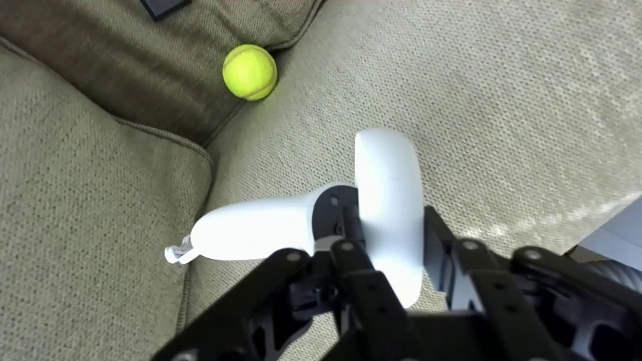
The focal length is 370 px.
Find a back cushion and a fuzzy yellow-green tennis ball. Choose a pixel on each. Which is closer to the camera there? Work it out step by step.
Back cushion: at (96, 201), depth ≈ 28.8 cm
Fuzzy yellow-green tennis ball: at (250, 72), depth ≈ 41.0 cm
Compare the depths: 28.8 < 41.0
Answer: back cushion
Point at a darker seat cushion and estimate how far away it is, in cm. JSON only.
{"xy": [160, 72], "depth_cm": 41.8}
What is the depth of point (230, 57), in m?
0.413
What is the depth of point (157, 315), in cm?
30.1
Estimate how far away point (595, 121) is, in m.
0.254
